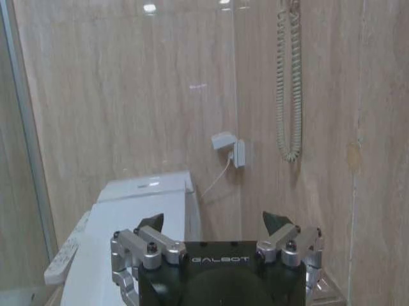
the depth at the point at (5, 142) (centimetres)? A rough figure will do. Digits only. 91
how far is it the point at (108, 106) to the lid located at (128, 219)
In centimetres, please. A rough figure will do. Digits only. 45
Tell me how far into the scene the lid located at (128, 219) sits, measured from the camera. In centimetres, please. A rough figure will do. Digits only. 75
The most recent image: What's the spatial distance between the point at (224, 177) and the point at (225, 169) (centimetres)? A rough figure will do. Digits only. 3
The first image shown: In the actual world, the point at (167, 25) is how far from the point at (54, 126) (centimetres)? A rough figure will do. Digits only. 63
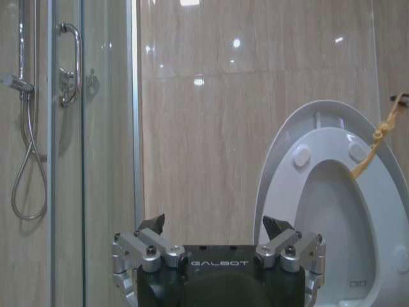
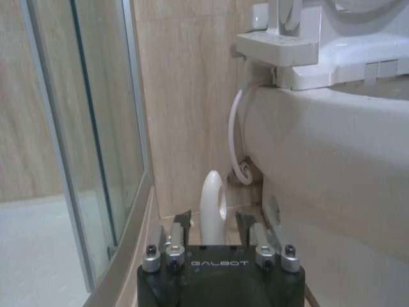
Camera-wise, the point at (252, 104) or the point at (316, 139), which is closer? point at (316, 139)
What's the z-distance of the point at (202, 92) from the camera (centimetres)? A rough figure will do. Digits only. 75
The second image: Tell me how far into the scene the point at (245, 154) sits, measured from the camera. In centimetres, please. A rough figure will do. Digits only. 91
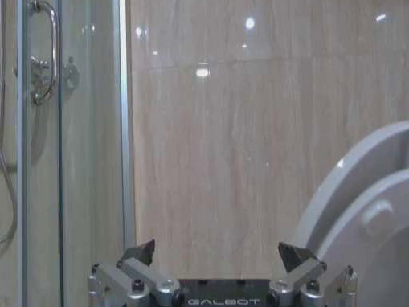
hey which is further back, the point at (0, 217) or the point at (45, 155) point at (0, 217)
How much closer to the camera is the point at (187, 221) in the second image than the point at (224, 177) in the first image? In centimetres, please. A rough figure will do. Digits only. 17
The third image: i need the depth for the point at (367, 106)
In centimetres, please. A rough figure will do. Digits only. 29
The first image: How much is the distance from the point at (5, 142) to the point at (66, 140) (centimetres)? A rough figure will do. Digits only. 23
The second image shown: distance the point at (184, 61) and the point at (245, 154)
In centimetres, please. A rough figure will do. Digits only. 43
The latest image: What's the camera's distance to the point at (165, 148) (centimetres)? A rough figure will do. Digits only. 93
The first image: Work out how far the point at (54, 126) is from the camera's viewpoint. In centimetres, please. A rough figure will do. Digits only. 96
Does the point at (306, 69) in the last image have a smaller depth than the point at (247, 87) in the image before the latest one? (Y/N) N
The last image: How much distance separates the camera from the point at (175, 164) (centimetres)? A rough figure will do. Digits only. 92
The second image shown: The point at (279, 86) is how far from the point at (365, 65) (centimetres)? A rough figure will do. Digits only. 39
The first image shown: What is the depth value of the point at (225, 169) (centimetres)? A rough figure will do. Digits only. 105
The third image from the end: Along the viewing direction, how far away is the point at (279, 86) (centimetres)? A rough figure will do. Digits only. 93
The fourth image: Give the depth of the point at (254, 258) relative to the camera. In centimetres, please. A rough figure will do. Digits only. 87
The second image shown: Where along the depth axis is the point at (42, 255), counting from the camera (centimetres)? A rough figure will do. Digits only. 87
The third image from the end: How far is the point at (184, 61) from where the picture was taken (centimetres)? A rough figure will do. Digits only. 96
